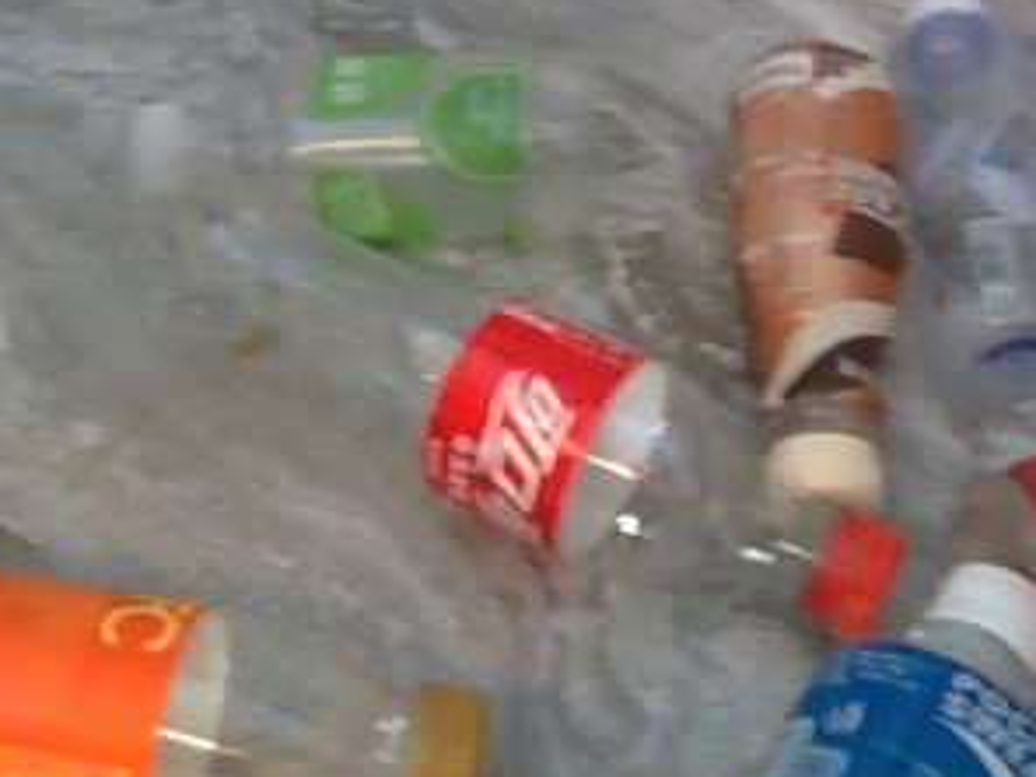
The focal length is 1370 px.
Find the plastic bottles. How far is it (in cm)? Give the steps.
Position in the image: (540, 435)
Opposite edges: (486, 520), (577, 327)
Size in pixels = √((577 - 486)² + (520 - 327)²) = 213 px
True size ≈ 5.9 cm
Distance from the camera = focal length × true size / size in pixels = 1370 × 5.9 / 213 = 37.9 cm
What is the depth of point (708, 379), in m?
0.446
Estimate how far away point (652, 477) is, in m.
0.420
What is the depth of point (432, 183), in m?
0.462
